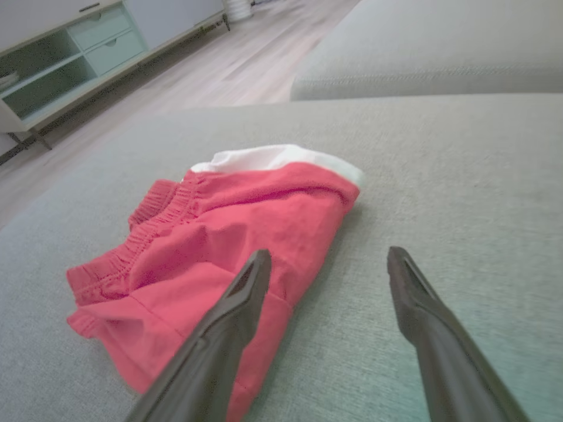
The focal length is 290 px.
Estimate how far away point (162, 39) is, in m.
2.100
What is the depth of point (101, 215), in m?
0.297
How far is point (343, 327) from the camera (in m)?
0.159
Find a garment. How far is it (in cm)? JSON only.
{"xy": [273, 206], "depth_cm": 17.1}
